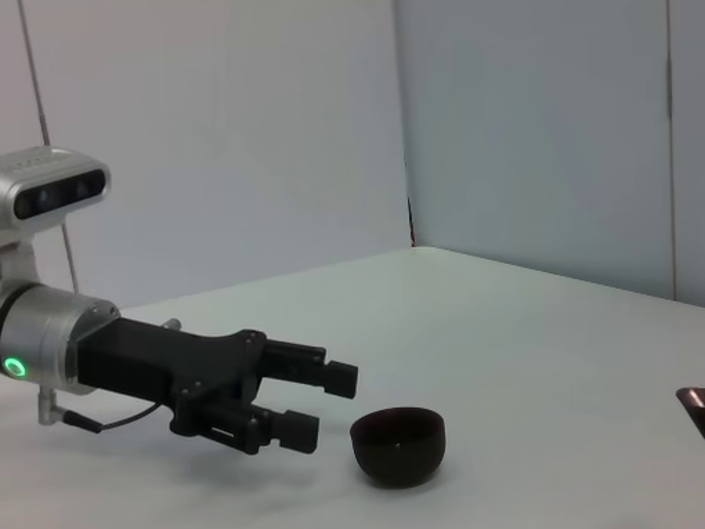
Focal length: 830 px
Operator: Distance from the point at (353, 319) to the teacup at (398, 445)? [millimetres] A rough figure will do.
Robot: 331 mm
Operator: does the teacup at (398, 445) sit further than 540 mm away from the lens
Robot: no
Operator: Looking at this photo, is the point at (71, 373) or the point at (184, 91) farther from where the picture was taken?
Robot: the point at (184, 91)
